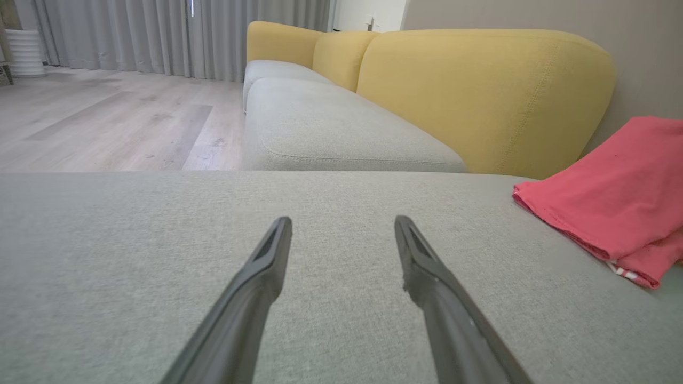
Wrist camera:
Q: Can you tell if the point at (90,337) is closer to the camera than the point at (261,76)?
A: Yes.
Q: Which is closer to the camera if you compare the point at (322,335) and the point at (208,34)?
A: point at (322,335)
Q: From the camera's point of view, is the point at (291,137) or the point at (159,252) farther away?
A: point at (291,137)
